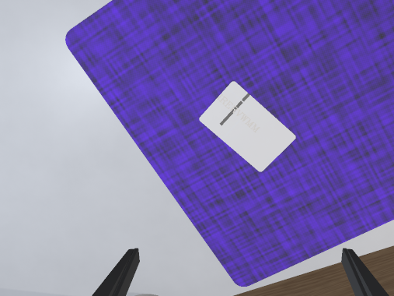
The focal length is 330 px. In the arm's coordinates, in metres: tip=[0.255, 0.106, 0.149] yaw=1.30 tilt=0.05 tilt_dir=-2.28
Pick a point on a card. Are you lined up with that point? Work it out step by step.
Card: at (247, 127)
Where the gripper would land: (250, 122)
Offset right in the picture ≈ -0.003 m
Offset up in the picture ≈ -0.006 m
Picture right, in the arm's axes = (cos(yaw), sin(yaw)) = (cos(1.30), sin(1.30)) = (0.267, 0.964)
Picture up, in the arm's axes = (-sin(yaw), cos(yaw)) = (-0.964, 0.267)
Move = offset right * picture right + offset up * picture up = -0.003 * (0.267, 0.964) + (-0.006) * (-0.964, 0.267) = (0.005, -0.004) m
New position = tip + move = (0.255, 0.106) + (0.005, -0.004) = (0.260, 0.102) m
Length of the move = sqrt(0.005^2 + (-0.004)^2) = 0.006 m
Lined up (within 0.02 m)? 0.006 < 0.02, so yes
